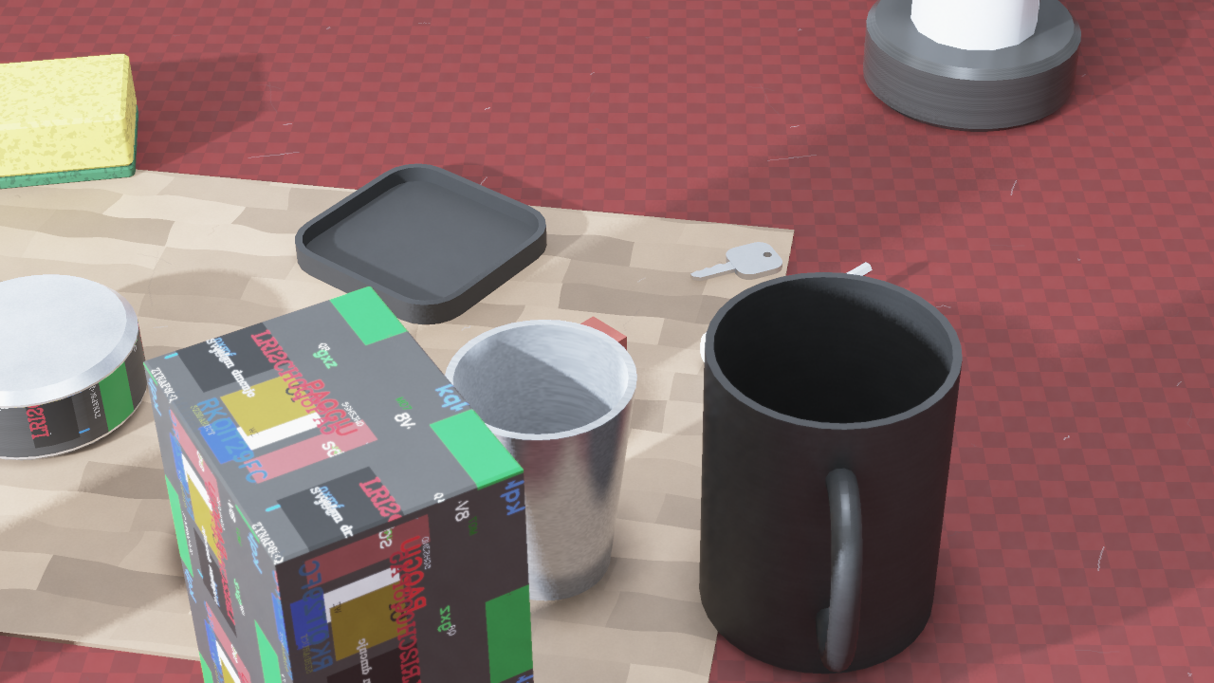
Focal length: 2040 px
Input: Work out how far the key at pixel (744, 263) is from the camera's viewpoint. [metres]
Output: About 0.901 meters.
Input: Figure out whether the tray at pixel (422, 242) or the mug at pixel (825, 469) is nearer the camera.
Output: The mug is nearer.
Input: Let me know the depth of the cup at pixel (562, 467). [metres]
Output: It's about 0.692 meters away.
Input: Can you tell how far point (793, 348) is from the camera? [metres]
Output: That's 0.726 meters.
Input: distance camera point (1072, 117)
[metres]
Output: The depth is 1.005 meters.
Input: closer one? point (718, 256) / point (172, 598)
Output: It's point (172, 598).
